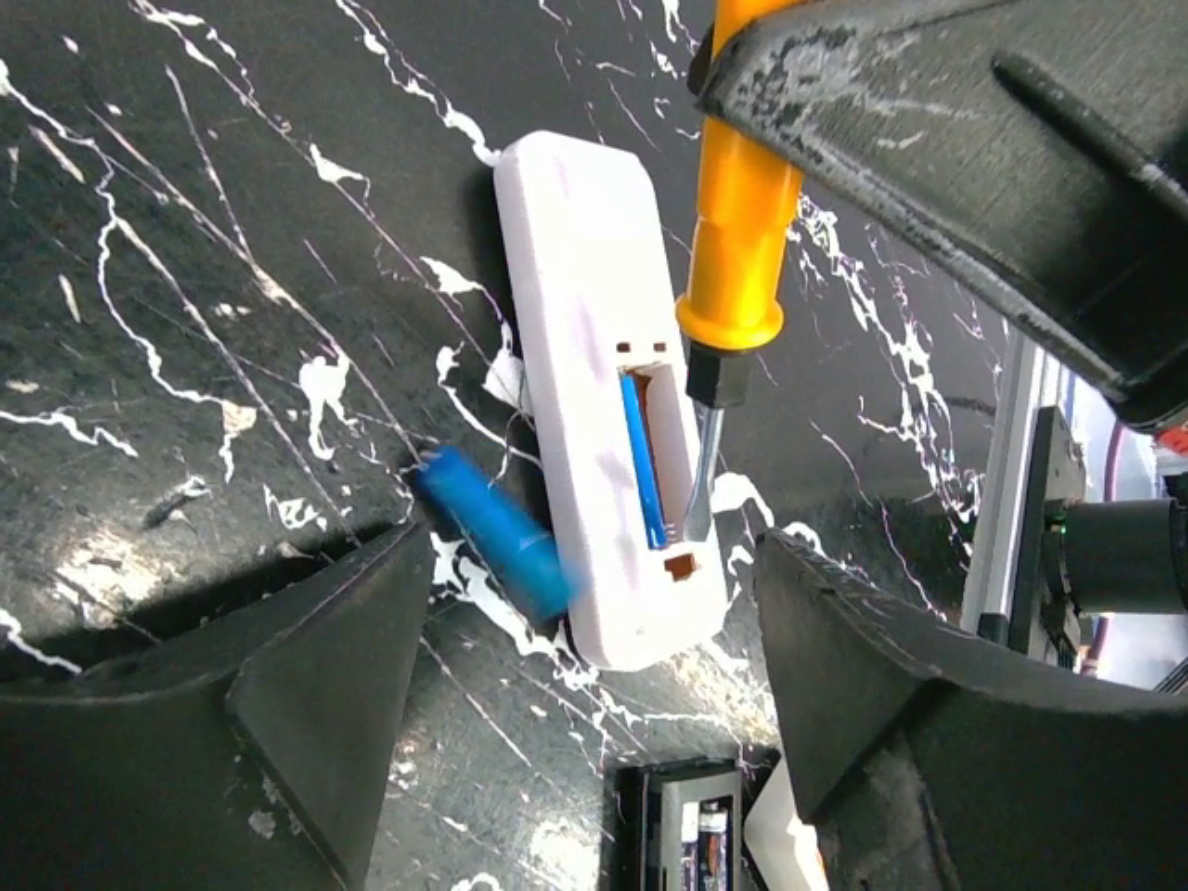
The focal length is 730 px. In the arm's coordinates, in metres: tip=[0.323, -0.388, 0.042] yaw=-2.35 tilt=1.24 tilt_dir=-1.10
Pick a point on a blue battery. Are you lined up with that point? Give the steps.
Blue battery: at (509, 539)
Where the gripper would land, going straight down: (523, 554)
Error right in the image ≈ -0.004 m
Error up in the image ≈ 0.003 m
Image right, in the arm's axes = (cos(yaw), sin(yaw)) = (cos(-2.35), sin(-2.35)) = (-0.703, -0.711)
Image up, in the arm's axes = (-sin(yaw), cos(yaw)) = (0.711, -0.703)
Move = error right × image right + error up × image up = -0.004 × (-0.703, -0.711) + 0.003 × (0.711, -0.703) = (0.005, 0.001) m
Goal = tip + move = (0.323, -0.388) + (0.005, 0.001) = (0.328, -0.387) m
Distance to move = √(0.005² + 0.001²) = 0.005 m
Lined up (within 0.02 m)? 0.005 < 0.02, so yes
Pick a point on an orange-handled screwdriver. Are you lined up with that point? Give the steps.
Orange-handled screwdriver: at (748, 190)
Where the gripper would land, going straight down: (523, 554)
Error right in the image ≈ -0.019 m, ignoring height (the point only appears right of the landing spot because of the viewpoint)
Error up in the image ≈ 0.047 m
Image right, in the arm's axes = (cos(yaw), sin(yaw)) = (cos(-2.35), sin(-2.35)) = (-0.703, -0.711)
Image up, in the arm's axes = (-sin(yaw), cos(yaw)) = (0.711, -0.703)
Move = error right × image right + error up × image up = -0.019 × (-0.703, -0.711) + 0.047 × (0.711, -0.703) = (0.047, -0.020) m
Goal = tip + move = (0.323, -0.388) + (0.047, -0.020) = (0.370, -0.408) m
Distance to move = √(0.047² + (-0.020)²) = 0.051 m
Lined up (within 0.02 m)? 0.051 ≥ 0.02, so no
